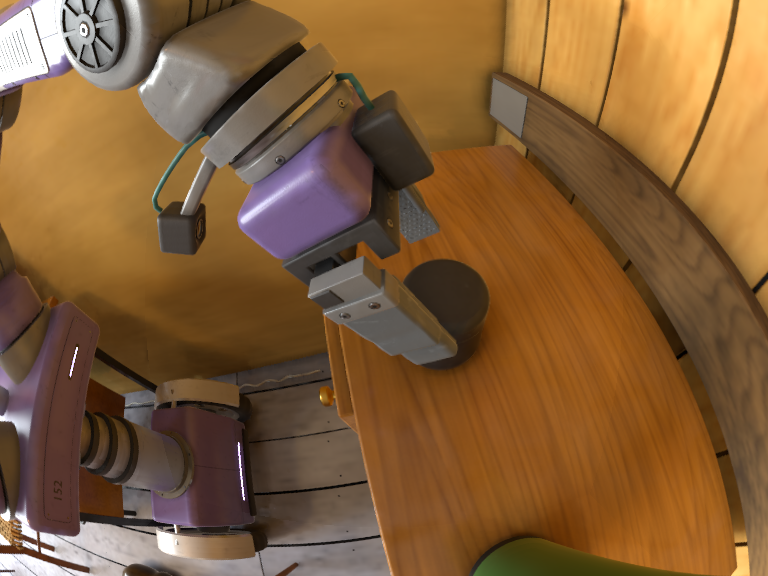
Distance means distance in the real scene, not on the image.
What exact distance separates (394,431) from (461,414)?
0.055 meters

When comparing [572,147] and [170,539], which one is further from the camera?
[170,539]

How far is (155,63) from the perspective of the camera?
64 millimetres

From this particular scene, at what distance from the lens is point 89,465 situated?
0.321 meters

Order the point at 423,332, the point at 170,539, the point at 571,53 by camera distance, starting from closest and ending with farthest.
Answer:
the point at 423,332 < the point at 571,53 < the point at 170,539

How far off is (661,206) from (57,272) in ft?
4.062

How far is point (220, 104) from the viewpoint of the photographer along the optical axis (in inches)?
3.20

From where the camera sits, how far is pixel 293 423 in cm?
100.2

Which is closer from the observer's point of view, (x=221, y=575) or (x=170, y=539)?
(x=170, y=539)

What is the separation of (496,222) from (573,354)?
18.3 cm

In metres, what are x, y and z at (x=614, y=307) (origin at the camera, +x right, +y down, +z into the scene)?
(0.249, 0.021, 0.264)

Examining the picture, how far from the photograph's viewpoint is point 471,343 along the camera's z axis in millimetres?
226

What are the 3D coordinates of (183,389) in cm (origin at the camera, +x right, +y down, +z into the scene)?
(-59.4, 30.1, 73.3)

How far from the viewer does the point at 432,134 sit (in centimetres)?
56.7

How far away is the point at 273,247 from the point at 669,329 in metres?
0.440

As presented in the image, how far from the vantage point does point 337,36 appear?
14.66 inches

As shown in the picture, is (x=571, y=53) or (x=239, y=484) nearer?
(x=571, y=53)

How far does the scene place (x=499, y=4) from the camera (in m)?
0.353

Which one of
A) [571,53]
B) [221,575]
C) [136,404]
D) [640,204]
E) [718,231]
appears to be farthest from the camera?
[136,404]

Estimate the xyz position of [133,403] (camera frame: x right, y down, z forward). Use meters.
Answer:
(-1.206, 0.556, 1.044)

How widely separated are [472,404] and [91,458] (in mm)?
679

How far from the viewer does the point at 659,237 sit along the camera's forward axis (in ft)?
0.773

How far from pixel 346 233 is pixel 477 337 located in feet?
0.516
